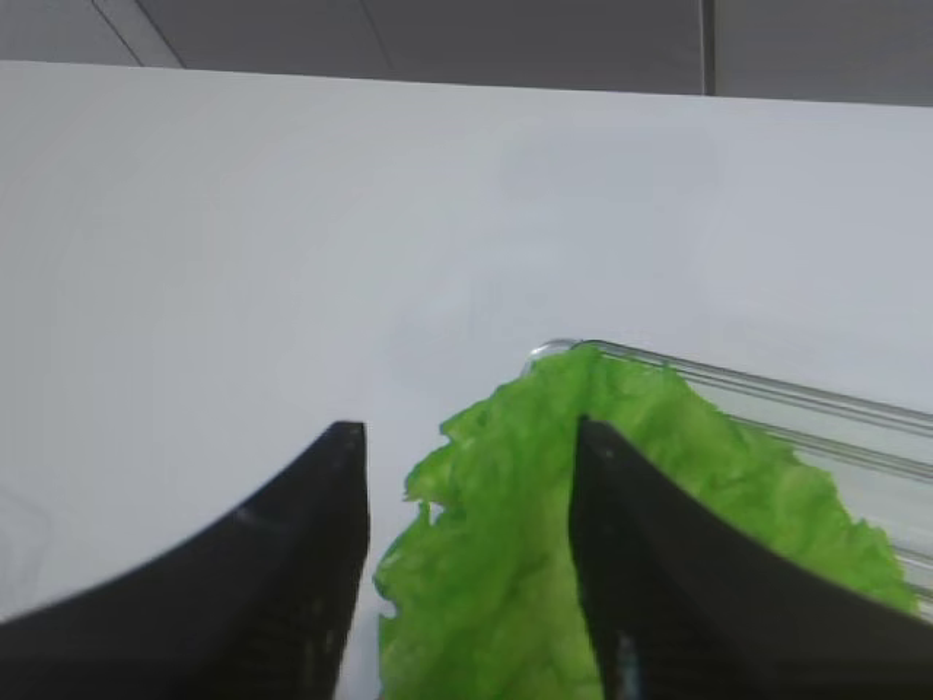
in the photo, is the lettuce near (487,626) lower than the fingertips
Yes
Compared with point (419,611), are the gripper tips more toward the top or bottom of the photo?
Top
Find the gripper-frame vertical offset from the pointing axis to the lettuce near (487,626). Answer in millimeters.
Down: 32 mm
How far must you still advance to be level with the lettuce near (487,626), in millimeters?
11 mm
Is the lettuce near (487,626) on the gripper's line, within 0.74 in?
No
